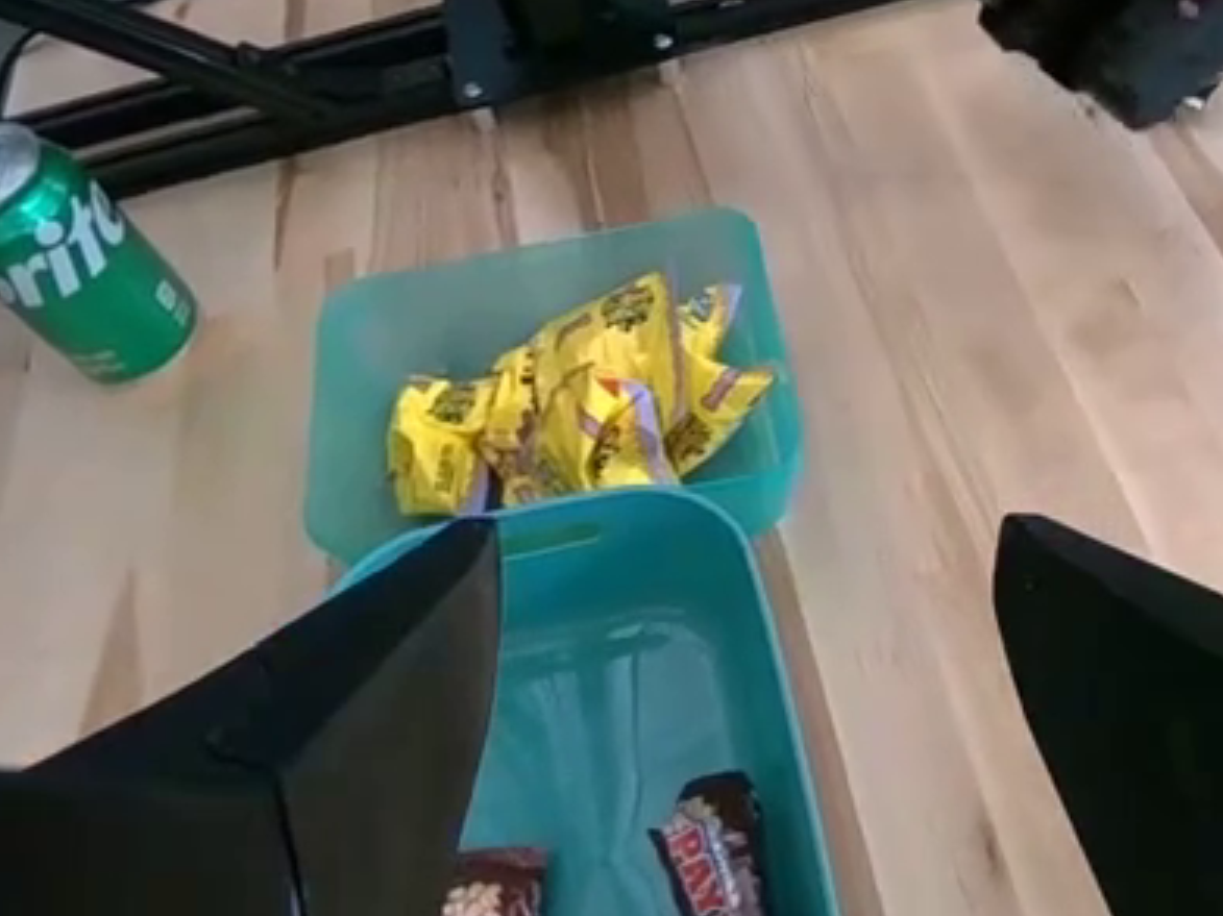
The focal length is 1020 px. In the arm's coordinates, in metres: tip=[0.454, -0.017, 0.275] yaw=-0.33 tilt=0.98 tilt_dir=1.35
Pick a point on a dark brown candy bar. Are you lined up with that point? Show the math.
Dark brown candy bar: pixel (705, 842)
Spot straight below the gripper: (829, 875)
Offset right in the image ≈ -0.042 m
Offset up in the image ≈ 0.021 m
Image right, in the arm's axes = (cos(yaw), sin(yaw)) = (cos(-0.33), sin(-0.33)) = (0.946, -0.324)
Image up, in the arm's axes = (-sin(yaw), cos(yaw)) = (0.324, 0.946)
Move = offset right · image right + offset up · image up = -0.042 · (0.946, -0.324) + 0.021 · (0.324, 0.946) = (-0.033, 0.033) m
Target = tip + move = (0.454, -0.017) + (-0.033, 0.033) = (0.421, 0.016) m
Distance to move = √((-0.033)² + 0.033²) = 0.047 m
Lined up (within 0.02 m)? 0.047 ≥ 0.02, so no
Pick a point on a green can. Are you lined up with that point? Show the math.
Green can: pixel (26, 223)
Spot straight below the gripper: (829, 875)
Offset right in the image ≈ -0.305 m
Offset up in the image ≈ 0.245 m
Image right, in the arm's axes = (cos(yaw), sin(yaw)) = (cos(-0.33), sin(-0.33)) = (0.946, -0.324)
Image up, in the arm's axes = (-sin(yaw), cos(yaw)) = (0.324, 0.946)
Move = offset right · image right + offset up · image up = -0.305 · (0.946, -0.324) + 0.245 · (0.324, 0.946) = (-0.209, 0.331) m
Target = tip + move = (0.454, -0.017) + (-0.209, 0.331) = (0.245, 0.314) m
Distance to move = √((-0.209)² + 0.331²) = 0.391 m
Lined up (within 0.02 m)? 0.391 ≥ 0.02, so no
